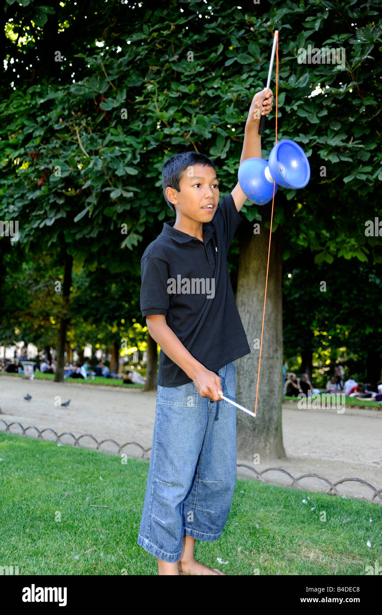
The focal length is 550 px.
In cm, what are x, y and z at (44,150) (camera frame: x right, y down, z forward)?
(-176, -189, 662)

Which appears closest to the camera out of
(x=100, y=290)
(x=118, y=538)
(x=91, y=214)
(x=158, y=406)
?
(x=158, y=406)

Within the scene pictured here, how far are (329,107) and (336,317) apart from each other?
13.0m

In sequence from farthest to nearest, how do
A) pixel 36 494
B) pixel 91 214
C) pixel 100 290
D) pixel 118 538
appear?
pixel 100 290 > pixel 91 214 > pixel 36 494 > pixel 118 538

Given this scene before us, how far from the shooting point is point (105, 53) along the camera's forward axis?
652 centimetres

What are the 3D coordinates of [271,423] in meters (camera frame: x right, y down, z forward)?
(1.01, 1.46, 6.93)

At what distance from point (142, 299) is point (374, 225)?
428 cm

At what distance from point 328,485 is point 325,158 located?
3.23m

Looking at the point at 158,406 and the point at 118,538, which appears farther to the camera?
the point at 118,538

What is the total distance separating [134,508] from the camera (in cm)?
429

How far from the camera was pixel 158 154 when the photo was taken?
5.98 metres

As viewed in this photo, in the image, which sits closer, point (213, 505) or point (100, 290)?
point (213, 505)

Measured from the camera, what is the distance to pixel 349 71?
193 inches

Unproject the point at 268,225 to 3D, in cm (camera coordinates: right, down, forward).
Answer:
(88, -93, 627)

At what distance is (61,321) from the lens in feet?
72.9

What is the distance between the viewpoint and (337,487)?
18.4 feet

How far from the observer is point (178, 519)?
265 centimetres

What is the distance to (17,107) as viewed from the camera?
7516 mm

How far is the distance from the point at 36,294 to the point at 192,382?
876 inches

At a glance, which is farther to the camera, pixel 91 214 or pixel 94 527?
pixel 91 214

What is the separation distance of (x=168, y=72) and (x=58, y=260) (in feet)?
36.9

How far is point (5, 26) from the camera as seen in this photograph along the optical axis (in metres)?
8.84

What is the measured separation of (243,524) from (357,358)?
26.5 m
